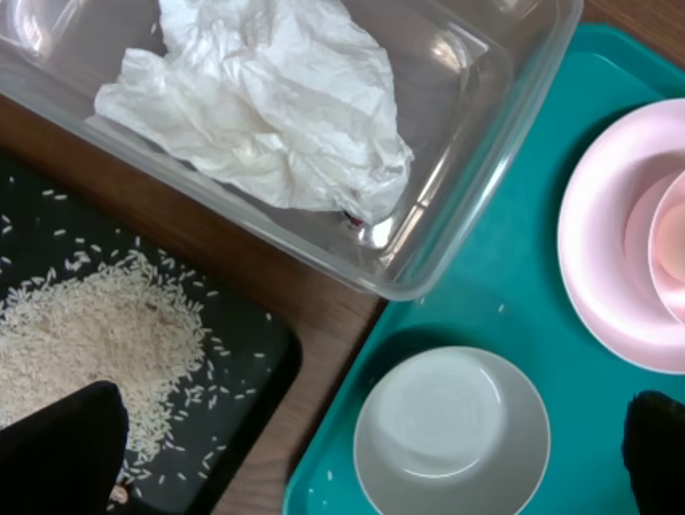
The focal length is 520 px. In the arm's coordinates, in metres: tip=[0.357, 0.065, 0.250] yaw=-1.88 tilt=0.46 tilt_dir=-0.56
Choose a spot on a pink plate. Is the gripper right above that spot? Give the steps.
Pink plate: pixel (682, 129)
Spot straight below the gripper: (329, 272)
Error right in the picture: about 0.244 m
Error up in the picture: about 0.101 m
Picture right, in the arm's axes = (cos(yaw), sin(yaw)) = (cos(-1.88), sin(-1.88)) = (-0.304, -0.953)
Picture up, in the arm's axes = (-sin(yaw), cos(yaw)) = (0.953, -0.304)
Move = error right * picture right + error up * picture up = 0.244 * (-0.304, -0.953) + 0.101 * (0.953, -0.304) = (0.022, -0.263) m
Target = tip + move = (0.357, 0.065) + (0.022, -0.263) = (0.379, -0.198) m
Distance to move = sqrt(0.022^2 + (-0.263)^2) = 0.264 m
Lined up (within 0.02 m)? 0.264 >= 0.02, so no
